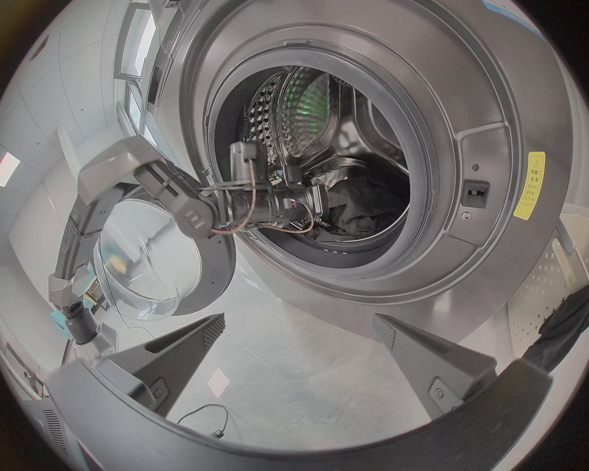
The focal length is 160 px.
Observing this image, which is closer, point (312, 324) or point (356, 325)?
point (356, 325)

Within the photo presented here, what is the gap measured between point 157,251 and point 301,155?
18.66 inches

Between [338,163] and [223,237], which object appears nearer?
[223,237]

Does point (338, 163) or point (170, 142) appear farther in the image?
point (338, 163)

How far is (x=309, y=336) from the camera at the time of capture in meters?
0.479

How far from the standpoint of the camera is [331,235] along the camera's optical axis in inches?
13.27

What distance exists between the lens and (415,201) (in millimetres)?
114

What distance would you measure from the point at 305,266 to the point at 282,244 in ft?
0.222

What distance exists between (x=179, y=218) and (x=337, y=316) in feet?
1.349

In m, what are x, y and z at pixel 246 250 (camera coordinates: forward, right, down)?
(0.422, -0.131, 0.042)

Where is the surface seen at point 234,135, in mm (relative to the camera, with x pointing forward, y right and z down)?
(233, -100, -166)

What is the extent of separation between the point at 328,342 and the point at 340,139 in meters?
0.591

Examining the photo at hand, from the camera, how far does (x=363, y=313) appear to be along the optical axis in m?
0.293

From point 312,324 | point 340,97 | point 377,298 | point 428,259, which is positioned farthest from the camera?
point 312,324

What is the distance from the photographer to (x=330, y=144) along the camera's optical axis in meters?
0.389

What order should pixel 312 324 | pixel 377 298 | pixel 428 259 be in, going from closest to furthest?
pixel 428 259, pixel 377 298, pixel 312 324

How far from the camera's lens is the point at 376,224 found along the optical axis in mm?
286

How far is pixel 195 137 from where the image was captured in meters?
0.220

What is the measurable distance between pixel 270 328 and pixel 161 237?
1.592ft

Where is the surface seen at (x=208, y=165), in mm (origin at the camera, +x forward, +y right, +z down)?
(259, -158, -128)

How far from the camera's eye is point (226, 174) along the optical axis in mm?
267

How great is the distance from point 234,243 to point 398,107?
0.385 meters

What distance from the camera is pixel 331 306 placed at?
0.359 meters
